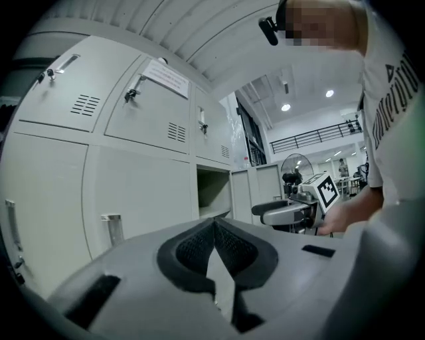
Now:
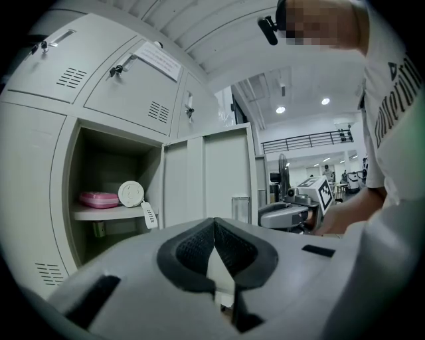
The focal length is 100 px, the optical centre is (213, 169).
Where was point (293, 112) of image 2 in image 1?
[298, 108]
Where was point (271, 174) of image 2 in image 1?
[285, 175]
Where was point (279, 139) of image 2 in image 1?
[288, 137]
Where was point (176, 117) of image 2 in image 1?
[193, 134]
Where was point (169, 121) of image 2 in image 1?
[187, 140]
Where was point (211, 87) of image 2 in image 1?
[216, 95]
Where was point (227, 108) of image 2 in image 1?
[233, 113]
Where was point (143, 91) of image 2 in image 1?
[159, 113]
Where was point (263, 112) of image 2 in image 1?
[269, 111]
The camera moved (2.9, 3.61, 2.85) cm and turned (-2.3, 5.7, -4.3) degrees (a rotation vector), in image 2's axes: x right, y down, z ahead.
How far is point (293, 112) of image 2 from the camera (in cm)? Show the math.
Match in image 1: (298, 108)
Lens distortion: too large to triangulate
Depth: about 415.1 cm
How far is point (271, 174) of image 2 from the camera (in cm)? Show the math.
Match in image 1: (285, 175)
Lens distortion: too large to triangulate
Depth: about 144.9 cm
